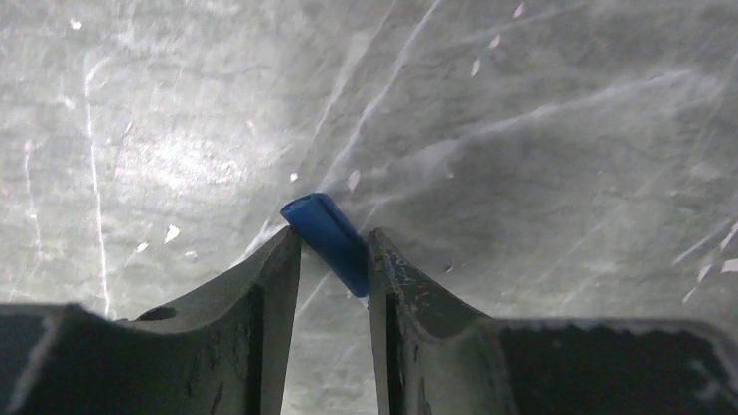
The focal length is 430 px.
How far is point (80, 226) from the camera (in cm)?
15.1
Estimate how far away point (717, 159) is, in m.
0.141
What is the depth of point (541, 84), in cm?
13.2
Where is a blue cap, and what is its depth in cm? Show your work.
Location: (320, 223)
Edge pixels: (319, 255), (351, 226)
Span in the image = √((351 - 319)² + (255 - 226)²) = 43 px
Real span ≈ 1.5 cm
Depth = focal length × real span / span in the image = 430 × 1.5 / 43 = 15.0 cm
